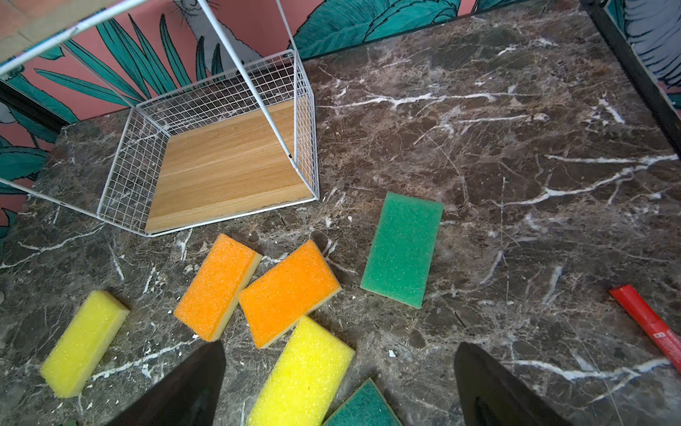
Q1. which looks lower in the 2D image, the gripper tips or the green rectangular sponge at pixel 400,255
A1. The gripper tips are lower in the 2D image.

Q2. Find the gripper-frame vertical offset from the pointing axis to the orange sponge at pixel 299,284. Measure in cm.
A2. It's 11.0 centimetres down in the gripper's frame.

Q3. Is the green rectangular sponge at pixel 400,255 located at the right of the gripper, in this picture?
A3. Yes.

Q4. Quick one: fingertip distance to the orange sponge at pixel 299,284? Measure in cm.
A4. The orange sponge at pixel 299,284 is 20.4 centimetres away.

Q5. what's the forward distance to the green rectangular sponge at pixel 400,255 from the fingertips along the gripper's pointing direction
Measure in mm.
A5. 164 millimetres.

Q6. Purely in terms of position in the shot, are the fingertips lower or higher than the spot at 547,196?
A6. In the shot, the fingertips appear lower than the spot at 547,196.

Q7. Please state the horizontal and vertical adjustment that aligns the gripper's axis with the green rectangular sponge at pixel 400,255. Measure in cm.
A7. It's 7.5 centimetres right and 6.8 centimetres down.

